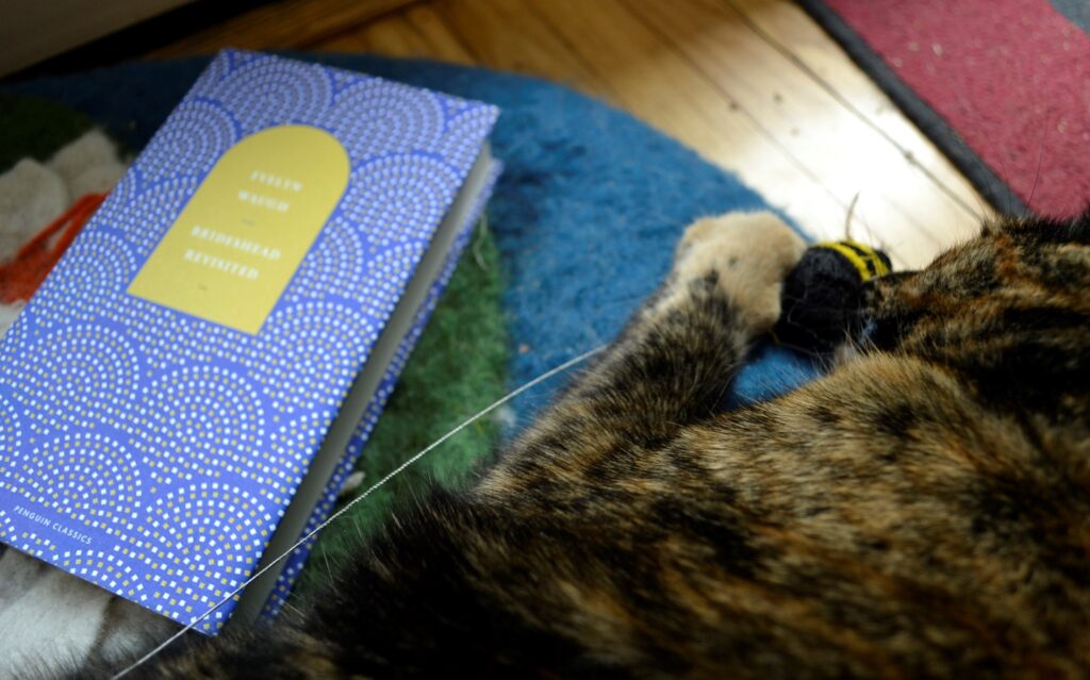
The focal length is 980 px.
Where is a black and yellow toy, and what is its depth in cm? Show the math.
Pixel: (826, 295)
Endpoints: (788, 346), (862, 244)
Apparent span = sqrt((862 - 788)^2 + (346 - 244)^2) = 126 px
Real span ≈ 3.9 cm
Depth = focal length * real span / apparent span = 980 * 3.9 / 126 = 30.3 cm
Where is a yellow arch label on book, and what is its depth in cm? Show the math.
Pixel: (247, 228)
Endpoints: (174, 309), (328, 134)
Apparent span = sqrt((328 - 174)^2 + (309 - 134)^2) = 233 px
Real span ≈ 7.6 cm
Depth = focal length * real span / apparent span = 980 * 7.6 / 233 = 32.0 cm
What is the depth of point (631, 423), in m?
0.275
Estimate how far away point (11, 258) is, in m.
0.357
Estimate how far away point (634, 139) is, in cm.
39.7
